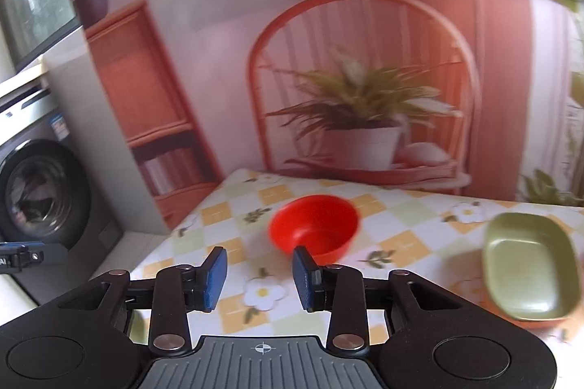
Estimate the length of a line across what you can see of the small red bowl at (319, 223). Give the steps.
Real size ≈ 10.9 cm
Opposite edges: (277, 212), (352, 239)
Apparent size = √((352 - 277)² + (239 - 212)²) = 80 px
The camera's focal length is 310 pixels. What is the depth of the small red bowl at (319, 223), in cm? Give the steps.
Depth = focal length · real size / apparent size = 310 · 10.9 / 80 = 42.2 cm
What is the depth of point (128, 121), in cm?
66.6
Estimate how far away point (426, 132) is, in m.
0.488
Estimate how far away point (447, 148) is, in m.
0.489
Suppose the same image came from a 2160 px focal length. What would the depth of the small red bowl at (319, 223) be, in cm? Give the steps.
Depth = focal length · real size / apparent size = 2160 · 10.9 / 80 = 294.3 cm
